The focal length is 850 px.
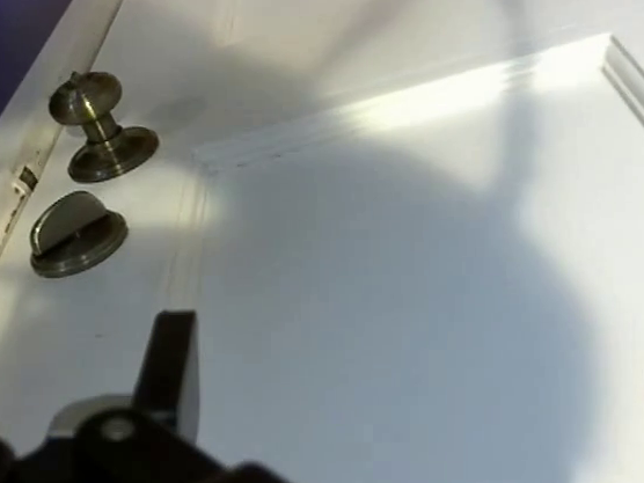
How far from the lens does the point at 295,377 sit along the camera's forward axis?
0.396 metres

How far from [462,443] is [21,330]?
0.255m

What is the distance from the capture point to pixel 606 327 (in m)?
0.372

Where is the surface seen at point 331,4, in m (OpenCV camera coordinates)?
(0.008, -0.210, 0.756)

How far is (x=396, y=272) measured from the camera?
44.1cm

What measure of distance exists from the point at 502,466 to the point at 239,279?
7.71 inches

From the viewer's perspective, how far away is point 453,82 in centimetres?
57.2

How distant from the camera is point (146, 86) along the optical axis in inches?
28.34

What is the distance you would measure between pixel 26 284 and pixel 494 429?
29.8cm

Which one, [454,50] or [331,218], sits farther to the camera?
[454,50]

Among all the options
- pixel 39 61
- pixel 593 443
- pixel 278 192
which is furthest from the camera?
pixel 39 61

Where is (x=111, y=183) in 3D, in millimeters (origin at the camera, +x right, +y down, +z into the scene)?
(-147, -40, 583)

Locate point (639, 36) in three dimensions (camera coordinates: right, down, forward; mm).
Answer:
(197, -128, 546)

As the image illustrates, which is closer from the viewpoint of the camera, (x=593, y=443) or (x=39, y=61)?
(x=593, y=443)

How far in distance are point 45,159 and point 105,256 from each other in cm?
18.3

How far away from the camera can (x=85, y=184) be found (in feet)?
1.937

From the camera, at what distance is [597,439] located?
1.068 feet

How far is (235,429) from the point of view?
0.377 m

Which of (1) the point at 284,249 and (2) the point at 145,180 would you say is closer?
(1) the point at 284,249

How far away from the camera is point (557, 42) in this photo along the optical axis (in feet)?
1.871

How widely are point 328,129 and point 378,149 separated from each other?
0.152 feet

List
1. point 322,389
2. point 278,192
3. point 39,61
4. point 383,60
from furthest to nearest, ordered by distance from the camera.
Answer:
1. point 39,61
2. point 383,60
3. point 278,192
4. point 322,389

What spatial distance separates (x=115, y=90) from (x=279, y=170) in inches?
5.27
